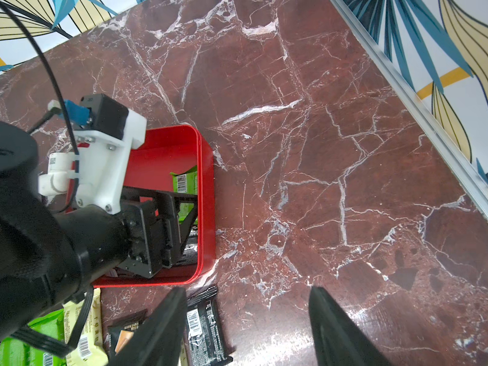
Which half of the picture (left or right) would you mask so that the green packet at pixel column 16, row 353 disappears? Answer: left
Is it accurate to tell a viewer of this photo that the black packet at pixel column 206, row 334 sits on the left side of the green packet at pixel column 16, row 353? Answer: no
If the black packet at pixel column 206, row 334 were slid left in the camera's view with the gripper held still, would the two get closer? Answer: no
